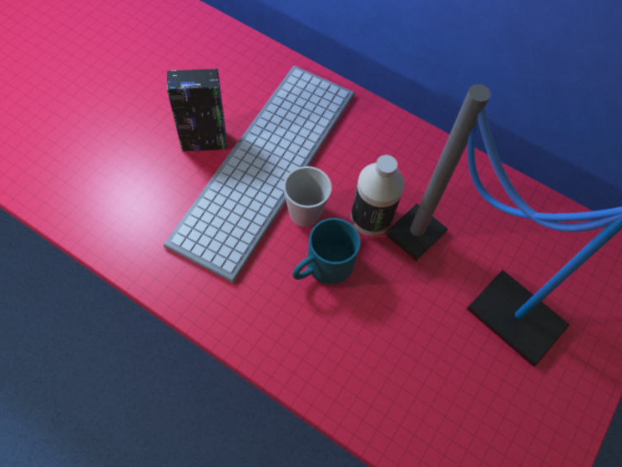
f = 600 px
Comparing how far point column 114, row 377 and the bottle located at column 377, row 196 are from the camera, the farther is point column 114, row 377.
The nearer to the camera, of point column 439, row 12 and the mug located at column 331, row 247, is the mug located at column 331, row 247.
From the lens, the cup located at column 306, row 193 is about 99 cm away.
Relative to the camera, the keyboard located at column 258, row 175 sits at a depth of 101 cm.
